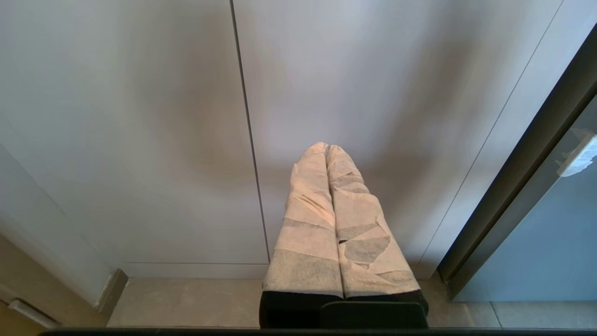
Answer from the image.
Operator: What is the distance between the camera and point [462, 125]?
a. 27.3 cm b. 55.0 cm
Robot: b. 55.0 cm
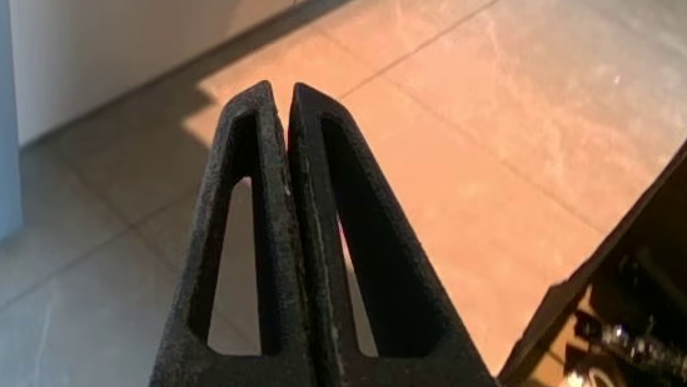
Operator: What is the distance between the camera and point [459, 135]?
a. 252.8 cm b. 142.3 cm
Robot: b. 142.3 cm
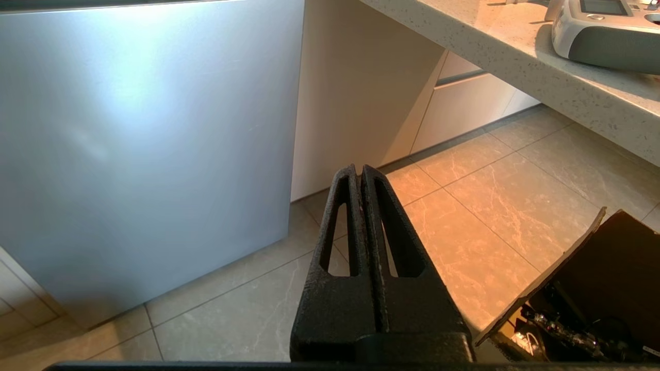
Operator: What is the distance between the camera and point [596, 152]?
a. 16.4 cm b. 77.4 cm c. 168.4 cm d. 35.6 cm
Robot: c. 168.4 cm
